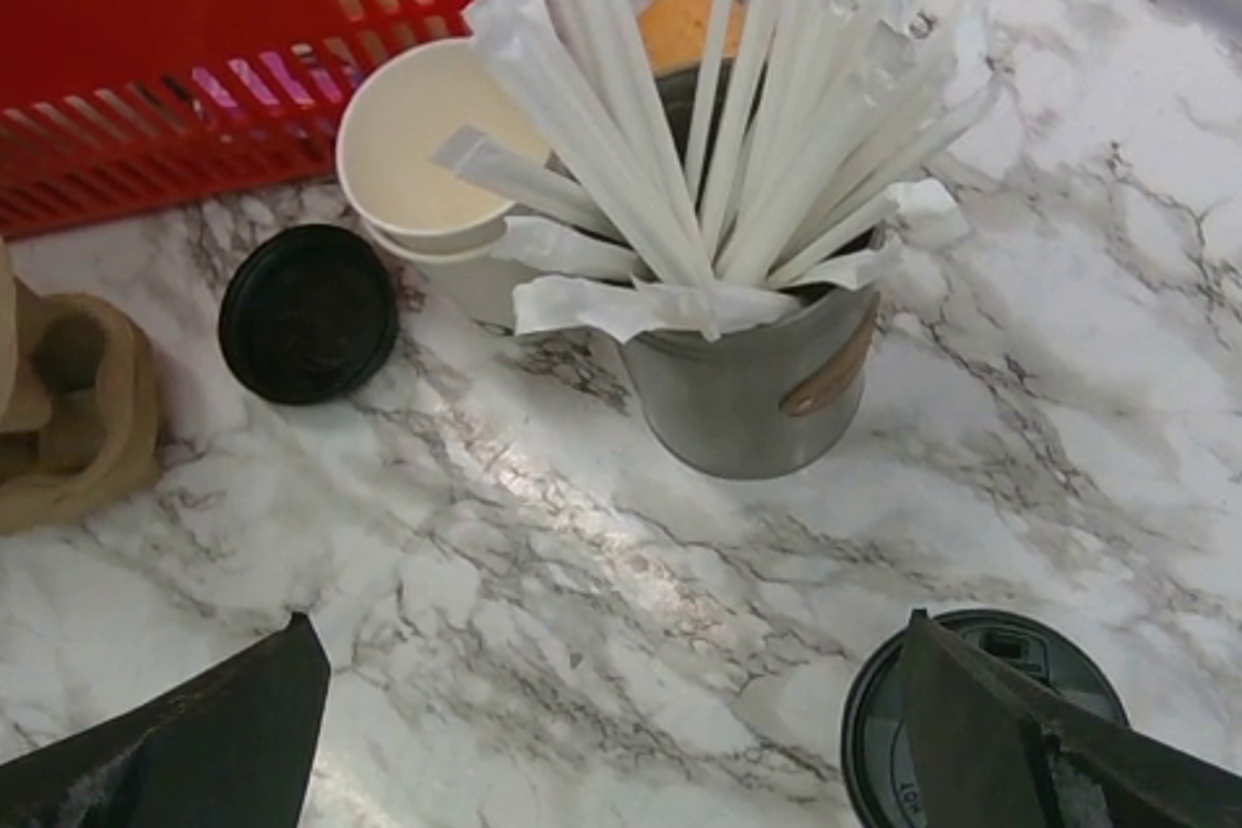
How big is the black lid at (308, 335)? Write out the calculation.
True size: about 9.0 cm
Endpoints: (308, 225), (308, 402)
Apparent size = 402 - 225 = 177 px
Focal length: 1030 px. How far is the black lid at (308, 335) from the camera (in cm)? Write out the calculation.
Distance = focal length * true size / apparent size = 1030 * 9.0 / 177 = 52.4 cm
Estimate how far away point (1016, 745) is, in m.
0.103
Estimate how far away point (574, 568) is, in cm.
47.2
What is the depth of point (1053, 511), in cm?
44.6
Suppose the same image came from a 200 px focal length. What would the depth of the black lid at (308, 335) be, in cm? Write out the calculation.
Distance = focal length * true size / apparent size = 200 * 9.0 / 177 = 10.2 cm
